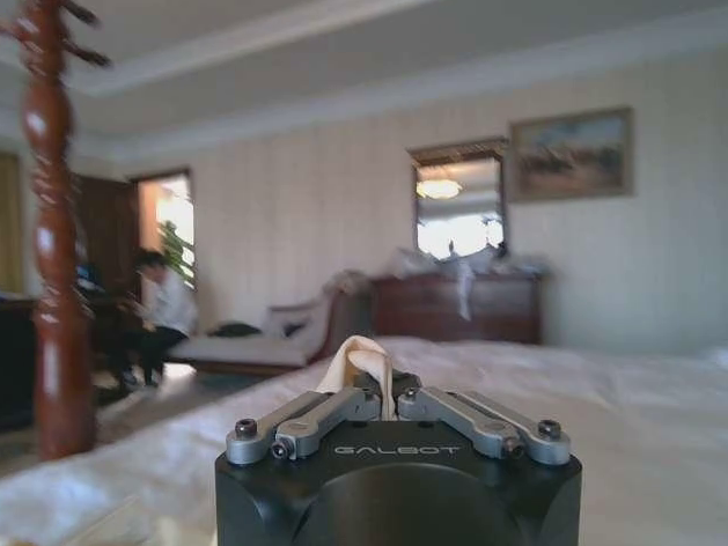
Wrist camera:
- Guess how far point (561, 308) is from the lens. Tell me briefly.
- 3.27 m, roughly.
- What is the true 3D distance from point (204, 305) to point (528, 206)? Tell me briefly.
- I get 3.17 m.
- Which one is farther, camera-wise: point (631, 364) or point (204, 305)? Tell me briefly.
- That's point (204, 305).
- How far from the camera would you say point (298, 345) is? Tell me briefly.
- 3.35 m from the camera.
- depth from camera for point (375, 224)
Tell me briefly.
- 3.83 m or so.
